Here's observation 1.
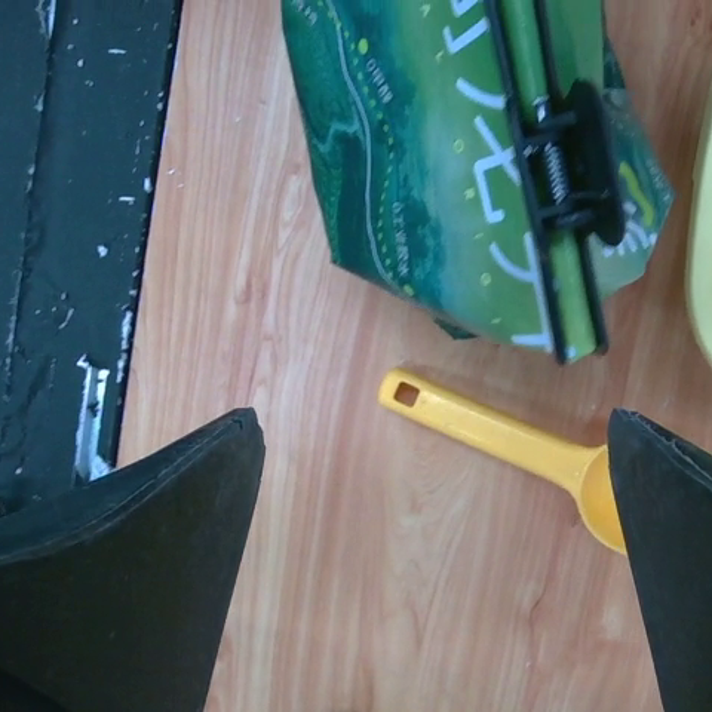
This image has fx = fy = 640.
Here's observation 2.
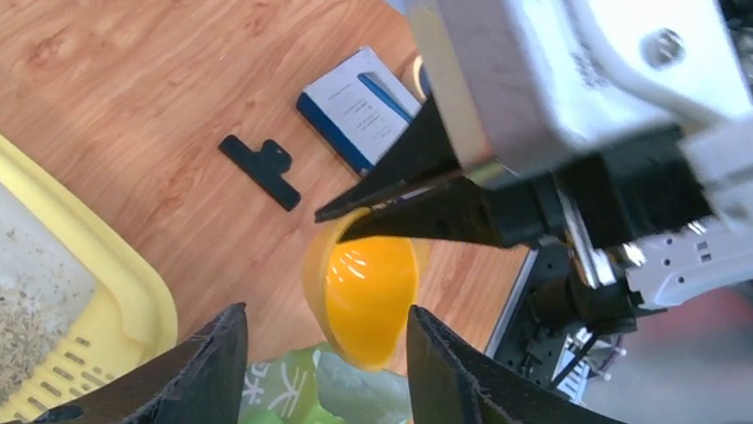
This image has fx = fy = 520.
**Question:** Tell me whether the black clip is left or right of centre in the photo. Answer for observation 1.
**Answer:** right

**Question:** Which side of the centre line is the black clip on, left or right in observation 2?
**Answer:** left

